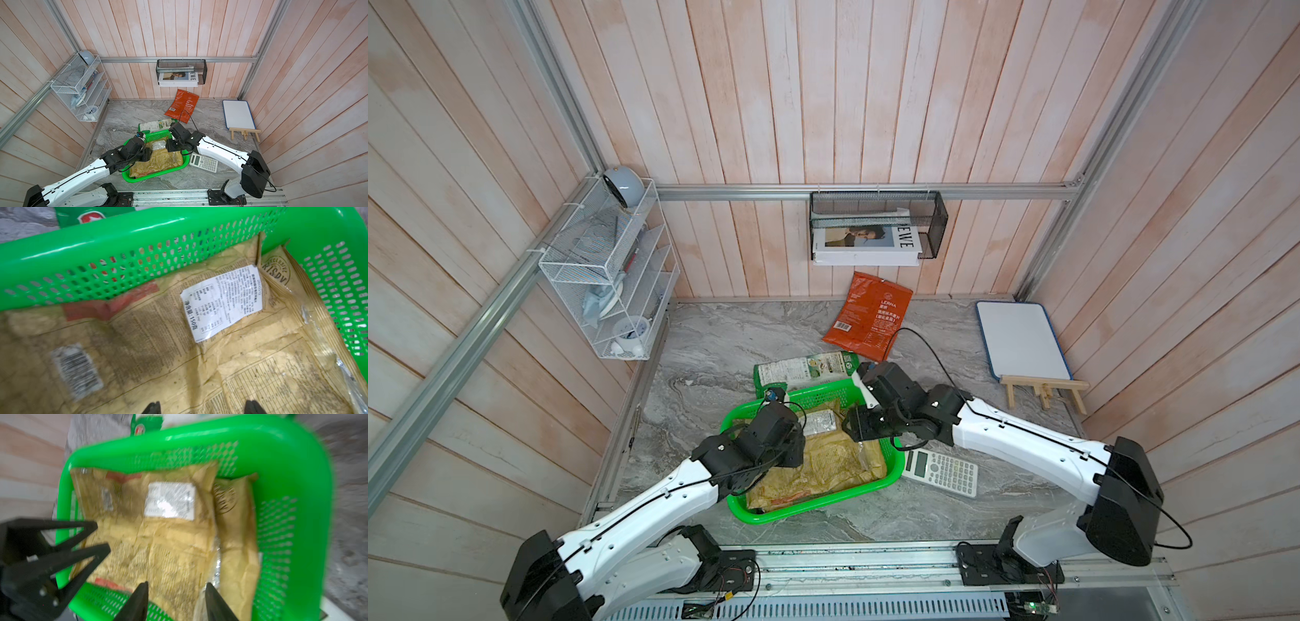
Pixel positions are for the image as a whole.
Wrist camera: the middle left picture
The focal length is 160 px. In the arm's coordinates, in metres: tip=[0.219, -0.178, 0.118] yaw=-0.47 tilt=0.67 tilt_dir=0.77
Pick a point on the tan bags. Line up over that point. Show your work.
Tan bags: at (226, 367)
Going straight down, the gripper lands at: (186, 380)
Gap right in the image ≈ 0.042 m
Gap up in the image ≈ 0.011 m
Image right, in the arm's axes = (cos(yaw), sin(yaw)) = (cos(-0.47), sin(-0.47)) = (0.892, -0.453)
Image up, in the arm's axes = (-sin(yaw), cos(yaw)) = (0.453, 0.892)
Move = gap right × image right + gap up × image up = 0.042 × (0.892, -0.453) + 0.011 × (0.453, 0.892) = (0.042, -0.009) m
Target = tip + move = (0.219, -0.178) + (0.042, -0.009) = (0.261, -0.187) m
Distance to move = √(0.042² + (-0.009)²) = 0.043 m
Already lined up (within 0.02 m)? 0.043 ≥ 0.02, so no
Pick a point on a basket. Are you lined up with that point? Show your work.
Basket: at (150, 232)
Going straight down, the gripper lands at: (186, 380)
Gap right in the image ≈ -0.034 m
Gap up in the image ≈ 0.106 m
Image right, in the arm's axes = (cos(yaw), sin(yaw)) = (cos(-0.47), sin(-0.47)) = (0.892, -0.453)
Image up, in the arm's axes = (-sin(yaw), cos(yaw)) = (0.453, 0.892)
Move = gap right × image right + gap up × image up = -0.034 × (0.892, -0.453) + 0.106 × (0.453, 0.892) = (0.018, 0.110) m
Target = tip + move = (0.219, -0.178) + (0.018, 0.110) = (0.237, -0.068) m
Distance to move = √(0.018² + 0.110²) = 0.111 m
Lined up (within 0.02 m)? 0.111 ≥ 0.02, so no
